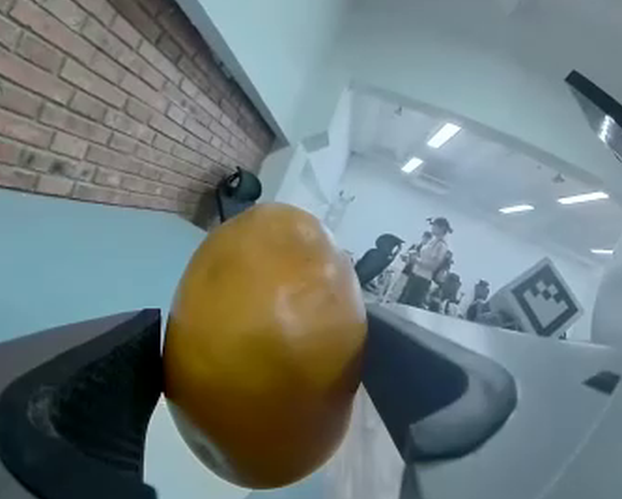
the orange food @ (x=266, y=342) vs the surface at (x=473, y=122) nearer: the orange food @ (x=266, y=342)
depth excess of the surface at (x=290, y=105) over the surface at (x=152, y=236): 842 mm
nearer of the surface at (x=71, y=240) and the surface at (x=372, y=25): the surface at (x=71, y=240)
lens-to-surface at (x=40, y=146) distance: 457 mm
